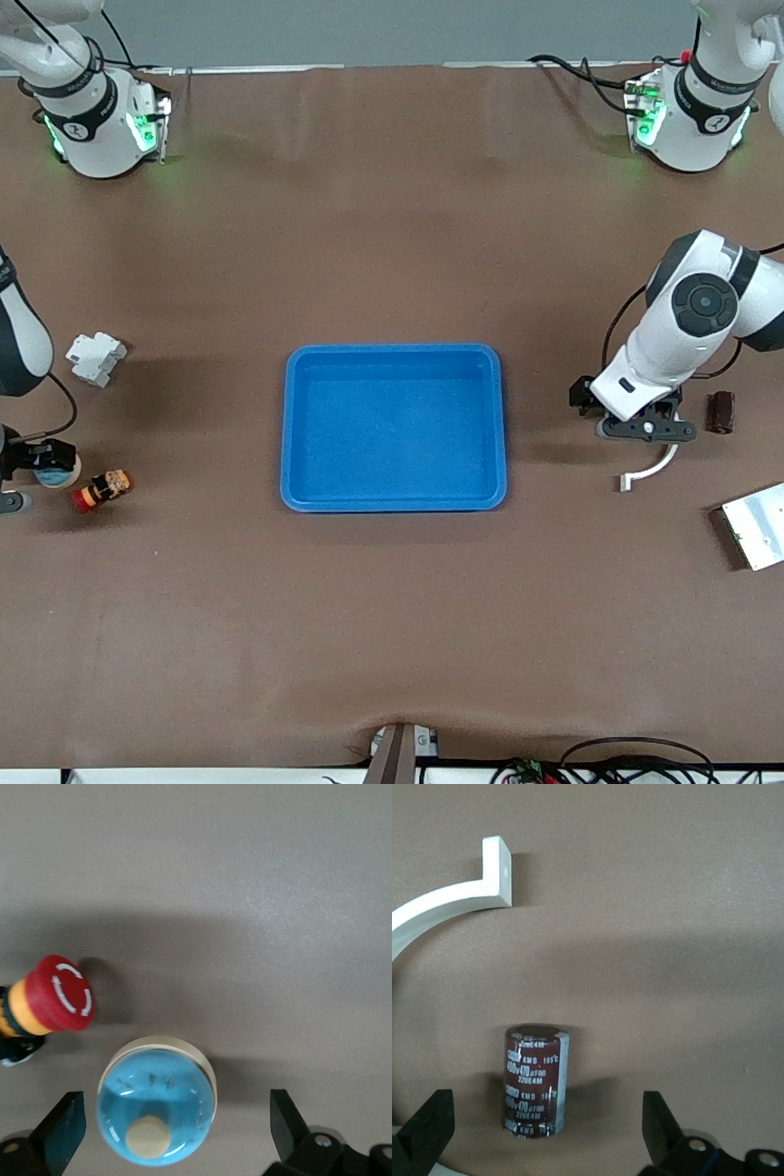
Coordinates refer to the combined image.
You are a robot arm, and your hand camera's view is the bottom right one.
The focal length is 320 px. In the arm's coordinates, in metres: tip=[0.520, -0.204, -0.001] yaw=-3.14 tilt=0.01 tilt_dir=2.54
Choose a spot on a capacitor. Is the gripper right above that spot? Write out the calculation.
Capacitor: pixel (535, 1080)
Spot straight below the gripper: (548, 1108)
Gap right in the picture ≈ -0.004 m
Gap up in the picture ≈ 0.023 m
Picture right, in the arm's axes = (cos(yaw), sin(yaw)) = (cos(-3.14), sin(-3.14)) = (-1.000, -0.002)
Picture up, in the arm's axes = (-sin(yaw), cos(yaw)) = (0.002, -1.000)
Move = gap right × picture right + gap up × picture up = -0.004 × (-1.000, -0.002) + 0.023 × (0.002, -1.000) = (0.004, -0.023) m
Target = tip + move = (0.520, -0.204) + (0.004, -0.023) = (0.524, -0.227) m
Distance to move = √(0.004² + (-0.023)²) = 0.023 m
Lined up (within 0.02 m)? 0.023 ≥ 0.02, so no
